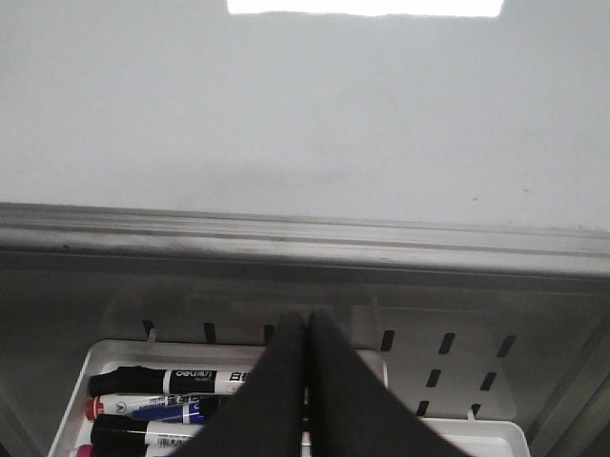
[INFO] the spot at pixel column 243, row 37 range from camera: 21 cm
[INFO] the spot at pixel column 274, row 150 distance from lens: 20 cm
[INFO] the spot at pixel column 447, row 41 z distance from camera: 20 cm
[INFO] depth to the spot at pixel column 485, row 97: 20 cm
